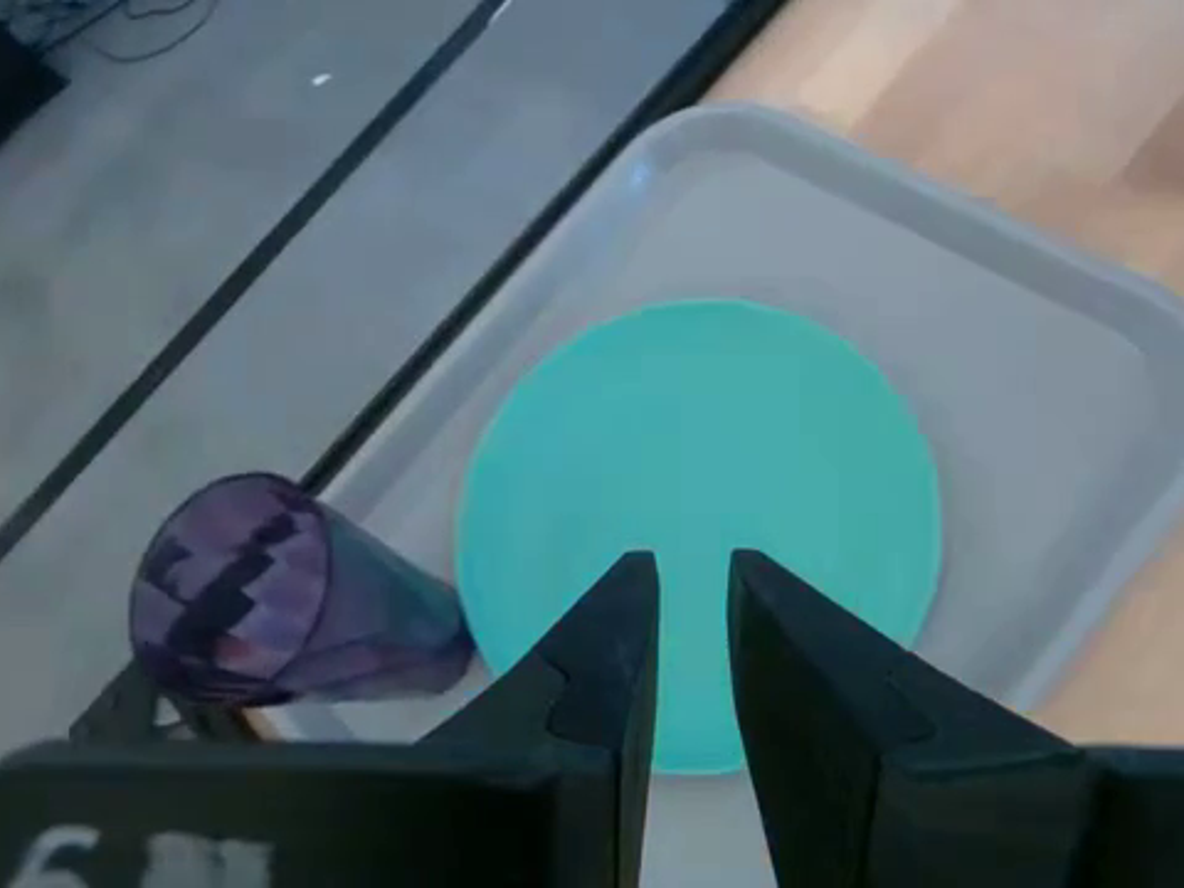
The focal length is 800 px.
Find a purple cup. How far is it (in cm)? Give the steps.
Pixel: (287, 612)
Opposite edges: (292, 482), (304, 693)
Size in the image = √((304 - 292)² + (693 - 482)²) = 211 px
Actual size ≈ 8.3 cm
Distance from the camera = focal length × actual size / size in the image = 800 × 8.3 / 211 = 31.5 cm
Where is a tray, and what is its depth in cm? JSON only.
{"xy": [1059, 371], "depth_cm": 40.4}
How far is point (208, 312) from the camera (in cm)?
186.2
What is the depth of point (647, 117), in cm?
51.7
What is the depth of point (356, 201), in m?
1.837
